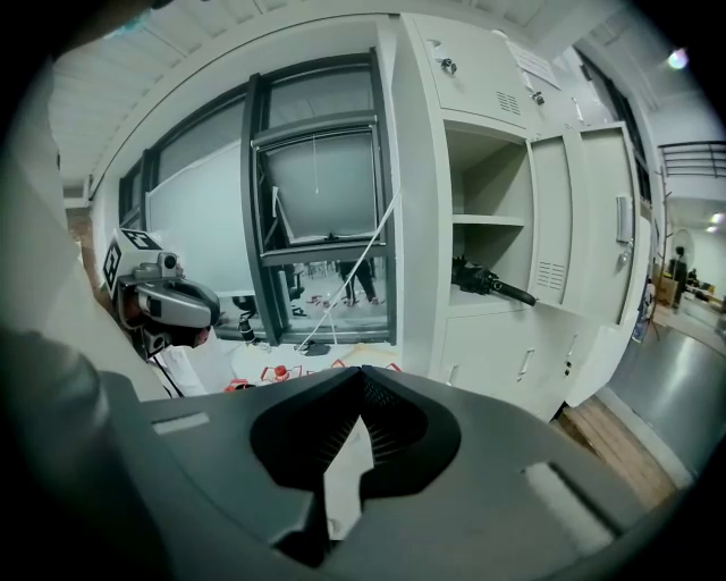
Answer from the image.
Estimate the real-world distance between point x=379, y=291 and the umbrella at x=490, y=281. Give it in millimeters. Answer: I'd say 884mm.
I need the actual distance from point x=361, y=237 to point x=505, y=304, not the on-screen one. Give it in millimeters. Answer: That's roughly 1055mm.
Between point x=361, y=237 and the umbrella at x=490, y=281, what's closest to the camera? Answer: Pretty sure it's the umbrella at x=490, y=281.
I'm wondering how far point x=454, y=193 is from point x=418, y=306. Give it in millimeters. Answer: Close to 529mm.
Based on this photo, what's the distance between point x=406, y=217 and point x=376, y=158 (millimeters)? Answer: ~551mm
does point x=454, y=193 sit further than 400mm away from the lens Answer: Yes
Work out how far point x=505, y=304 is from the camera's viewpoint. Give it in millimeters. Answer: Approximately 364mm.
